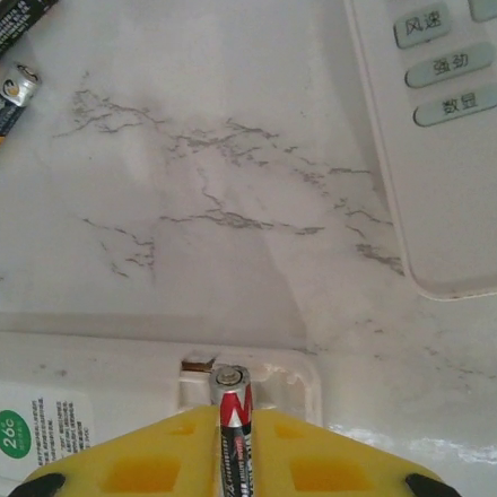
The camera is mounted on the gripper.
[INFO] jaw tips to the slim dark battery at (x=229, y=382) forward along the gripper's pointing direction (cm): 1.8
